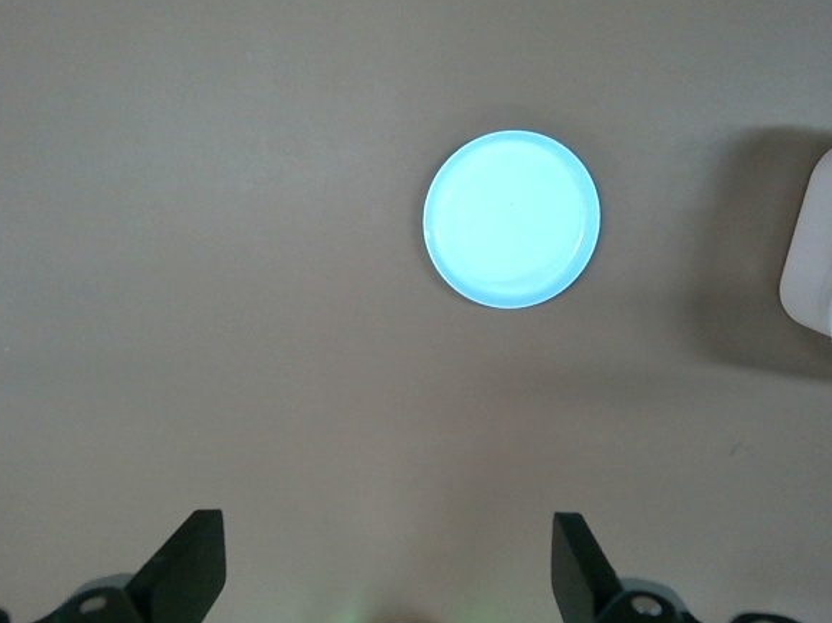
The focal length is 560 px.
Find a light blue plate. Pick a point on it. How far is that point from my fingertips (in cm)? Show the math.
Where the fingertips would meet: pixel (387, 543), depth ≈ 16.4 cm
Light blue plate: pixel (512, 205), depth ≈ 59.7 cm
Forward = object depth − fingertip depth = 59.7 − 16.4 = 43.3 cm
Right of the fingertips ≈ 10.6 cm
Down from the fingertips ≈ -19.9 cm
Total distance = √(forward² + right² + down²) = √(43.3² + 10.6² + (-19.9)²) = 48.8 cm
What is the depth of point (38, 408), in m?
0.688
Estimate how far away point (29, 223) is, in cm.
63.8
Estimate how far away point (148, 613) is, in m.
0.114
